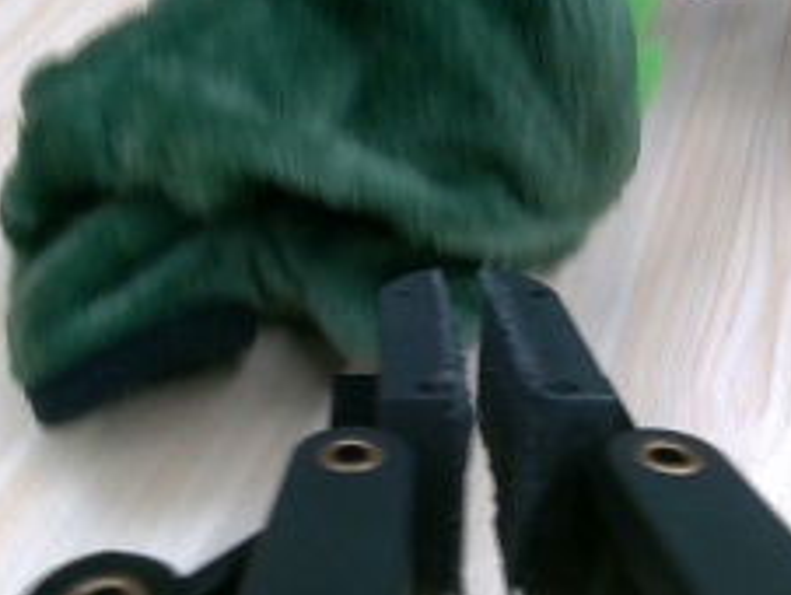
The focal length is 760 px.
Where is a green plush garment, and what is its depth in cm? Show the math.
Location: (351, 117)
Edges: (15, 167), (638, 101)
Apparent size = √((638 − 15)² + (167 − 101)²) = 626 px
True size ≈ 14.8 cm
Depth = focal length × true size ÷ apparent size = 760 × 14.8 ÷ 626 = 18.0 cm
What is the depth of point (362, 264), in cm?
17.4
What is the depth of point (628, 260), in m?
0.22
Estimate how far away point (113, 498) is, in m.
0.17
